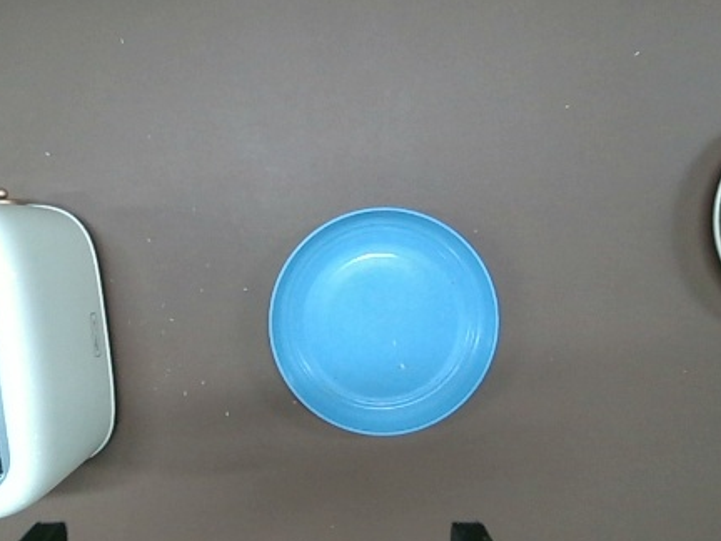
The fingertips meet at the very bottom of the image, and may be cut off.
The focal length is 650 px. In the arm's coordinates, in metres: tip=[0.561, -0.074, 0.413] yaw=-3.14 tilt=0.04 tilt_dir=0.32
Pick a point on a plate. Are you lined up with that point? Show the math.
Plate: at (384, 321)
Spot straight below the gripper: (309, 314)
Offset right in the picture ≈ 0.067 m
Offset up in the picture ≈ -0.007 m
Picture right, in the arm's axes = (cos(yaw), sin(yaw)) = (cos(-3.14), sin(-3.14)) = (-1.000, -0.002)
Picture up, in the arm's axes = (-sin(yaw), cos(yaw)) = (0.002, -1.000)
Move = offset right × picture right + offset up × picture up = 0.067 × (-1.000, -0.002) + (-0.007) × (0.002, -1.000) = (-0.067, 0.007) m
Target = tip + move = (0.561, -0.074) + (-0.067, 0.007) = (0.494, -0.067) m
Distance to move = √((-0.067)² + 0.007²) = 0.067 m
Lined up (within 0.02 m)? 0.067 ≥ 0.02, so no
